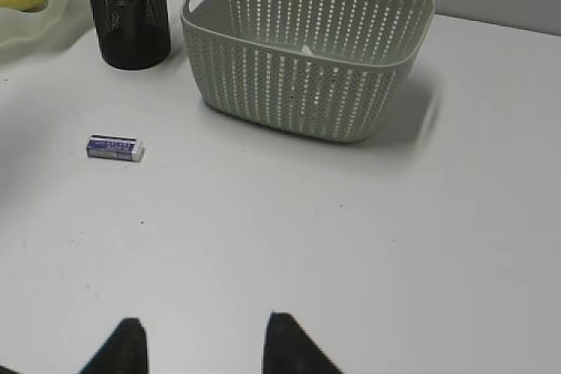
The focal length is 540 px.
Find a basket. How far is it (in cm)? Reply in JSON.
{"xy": [317, 69], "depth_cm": 43.0}
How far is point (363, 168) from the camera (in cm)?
47.5
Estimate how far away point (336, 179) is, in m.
0.467
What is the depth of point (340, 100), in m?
0.449
